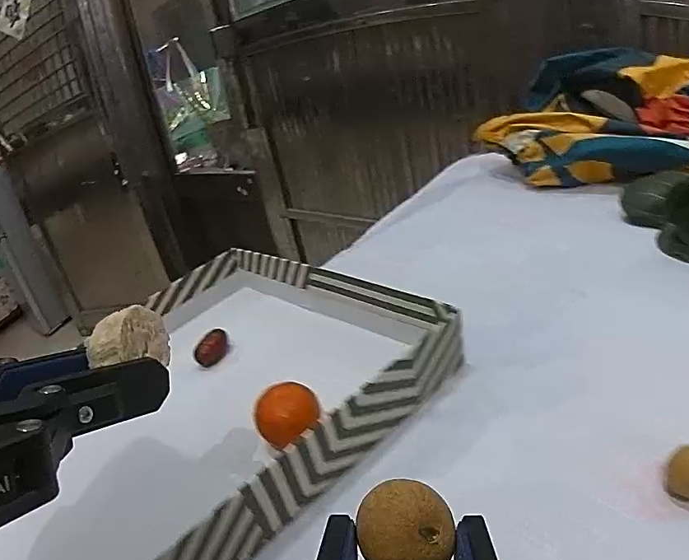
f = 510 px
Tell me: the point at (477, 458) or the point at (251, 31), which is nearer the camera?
The point at (477, 458).
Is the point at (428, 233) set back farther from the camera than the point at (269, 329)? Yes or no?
Yes.
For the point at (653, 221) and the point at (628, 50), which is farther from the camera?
The point at (628, 50).
